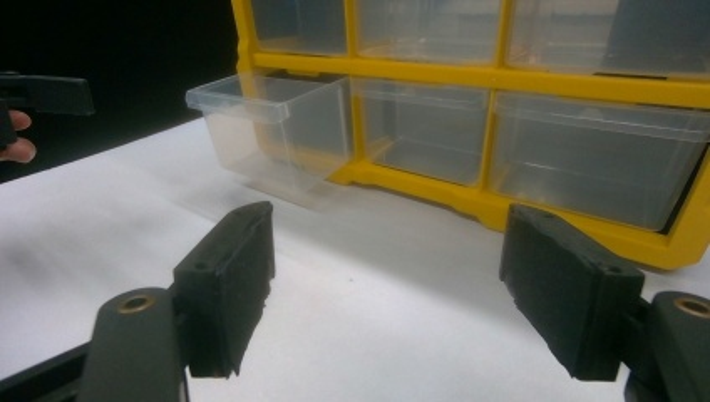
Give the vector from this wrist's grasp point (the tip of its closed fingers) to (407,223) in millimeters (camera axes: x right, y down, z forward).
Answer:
(36, 13, 195)

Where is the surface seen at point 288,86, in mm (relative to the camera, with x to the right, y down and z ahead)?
(-62, -109, 346)

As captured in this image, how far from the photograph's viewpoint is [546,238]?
81 millimetres

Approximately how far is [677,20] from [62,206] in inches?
20.01

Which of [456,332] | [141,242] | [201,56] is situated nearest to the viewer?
[456,332]

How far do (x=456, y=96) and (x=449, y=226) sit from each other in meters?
0.10

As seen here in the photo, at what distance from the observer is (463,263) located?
261mm

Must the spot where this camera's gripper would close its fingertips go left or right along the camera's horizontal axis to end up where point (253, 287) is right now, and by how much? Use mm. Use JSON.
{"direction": "left", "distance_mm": 31}

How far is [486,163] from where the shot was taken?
278mm

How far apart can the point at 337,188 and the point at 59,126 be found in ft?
1.27

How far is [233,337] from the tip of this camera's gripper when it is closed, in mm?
57

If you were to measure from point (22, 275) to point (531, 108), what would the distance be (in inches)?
15.46

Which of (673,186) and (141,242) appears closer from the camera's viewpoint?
(673,186)

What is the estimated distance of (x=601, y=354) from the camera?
7.0cm

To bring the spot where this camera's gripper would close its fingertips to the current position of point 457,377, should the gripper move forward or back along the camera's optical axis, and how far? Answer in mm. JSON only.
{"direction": "forward", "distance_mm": 76}

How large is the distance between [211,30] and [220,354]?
25.41 inches

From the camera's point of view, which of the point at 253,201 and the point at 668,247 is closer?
the point at 668,247

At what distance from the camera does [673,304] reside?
0.203 feet

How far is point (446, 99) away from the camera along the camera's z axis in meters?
0.27

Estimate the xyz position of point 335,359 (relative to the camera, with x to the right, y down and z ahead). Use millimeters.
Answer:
(-10, 88, 202)

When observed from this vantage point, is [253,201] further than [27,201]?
No

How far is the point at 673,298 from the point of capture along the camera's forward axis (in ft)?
0.21

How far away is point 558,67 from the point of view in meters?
0.23

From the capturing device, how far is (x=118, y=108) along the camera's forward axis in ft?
1.68

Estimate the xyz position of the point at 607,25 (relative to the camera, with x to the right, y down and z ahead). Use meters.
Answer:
(0.142, -0.099, 0.204)

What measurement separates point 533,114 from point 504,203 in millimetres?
71

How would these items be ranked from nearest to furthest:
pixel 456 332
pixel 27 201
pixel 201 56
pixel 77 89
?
pixel 456 332
pixel 77 89
pixel 27 201
pixel 201 56
